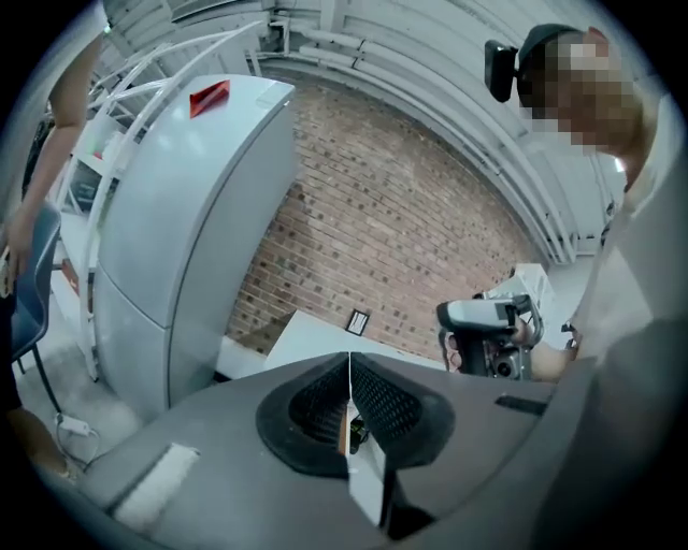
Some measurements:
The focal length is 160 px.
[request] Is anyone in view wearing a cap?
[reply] Yes, the person on the right has a dark cap on.
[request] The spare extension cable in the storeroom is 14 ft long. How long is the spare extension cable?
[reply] 14 ft
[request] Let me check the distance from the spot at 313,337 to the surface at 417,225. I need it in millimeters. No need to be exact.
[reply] 996 mm.
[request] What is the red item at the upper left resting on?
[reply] The red item is on top of the tall grey fridge-like cabinet.
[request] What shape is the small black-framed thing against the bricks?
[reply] Rectangular
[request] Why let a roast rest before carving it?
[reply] Resting lets the juices settle back through the meat so fewer run out when it's cut.
